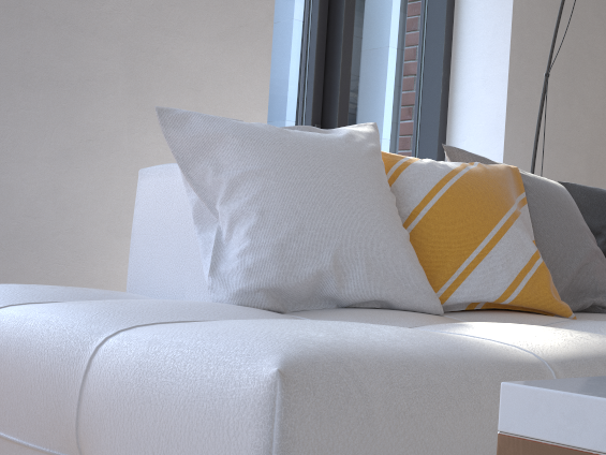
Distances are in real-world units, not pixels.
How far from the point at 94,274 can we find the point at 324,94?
4.97 ft

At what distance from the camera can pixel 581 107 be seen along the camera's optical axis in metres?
4.51

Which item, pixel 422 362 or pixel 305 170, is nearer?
pixel 422 362

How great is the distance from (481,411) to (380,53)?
326 cm

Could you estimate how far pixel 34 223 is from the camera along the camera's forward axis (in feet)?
9.06

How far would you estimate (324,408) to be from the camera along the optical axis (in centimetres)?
102

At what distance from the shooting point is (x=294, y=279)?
181 cm

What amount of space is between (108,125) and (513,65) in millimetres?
1996

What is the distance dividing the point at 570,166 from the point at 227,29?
6.59 feet

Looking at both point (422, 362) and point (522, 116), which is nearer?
point (422, 362)

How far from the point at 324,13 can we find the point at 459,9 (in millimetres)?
748

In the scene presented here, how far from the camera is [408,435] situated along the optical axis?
3.58ft

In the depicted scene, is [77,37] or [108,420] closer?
[108,420]

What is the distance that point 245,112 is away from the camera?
3228 millimetres

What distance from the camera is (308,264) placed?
183 centimetres

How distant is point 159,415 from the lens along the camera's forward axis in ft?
3.69

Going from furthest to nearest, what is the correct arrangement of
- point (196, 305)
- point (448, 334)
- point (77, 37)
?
point (77, 37)
point (196, 305)
point (448, 334)

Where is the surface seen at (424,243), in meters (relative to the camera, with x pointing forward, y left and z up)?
(2.10, -0.27, -0.03)

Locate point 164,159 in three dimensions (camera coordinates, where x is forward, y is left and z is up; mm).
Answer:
(3029, 429, 211)

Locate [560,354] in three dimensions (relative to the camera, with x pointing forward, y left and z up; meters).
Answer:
(1.38, -0.38, -0.19)

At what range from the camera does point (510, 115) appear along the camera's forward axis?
13.6 ft

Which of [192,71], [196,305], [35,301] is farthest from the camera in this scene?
[192,71]

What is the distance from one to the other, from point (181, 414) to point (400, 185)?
3.93 ft
